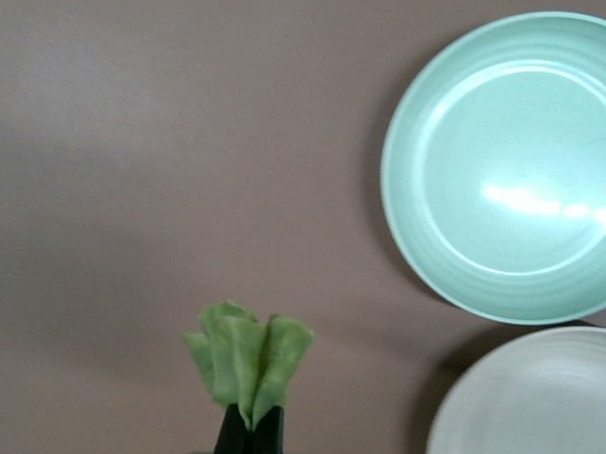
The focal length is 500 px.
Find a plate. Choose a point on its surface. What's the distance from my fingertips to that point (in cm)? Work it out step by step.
Where the fingertips would meet: pixel (254, 450), depth ≈ 16.4 cm
Plate: pixel (539, 153), depth ≈ 34.0 cm
Forward = object depth - fingertip depth = 34.0 - 16.4 = 17.6 cm
Right of the fingertips ≈ 18.2 cm
Down from the fingertips ≈ -13.4 cm
Distance = √(forward² + right² + down²) = √(17.6² + 18.2² + (-13.4)²) = 28.6 cm
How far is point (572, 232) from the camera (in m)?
0.344
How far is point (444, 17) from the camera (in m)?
0.337
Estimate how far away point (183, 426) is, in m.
0.391
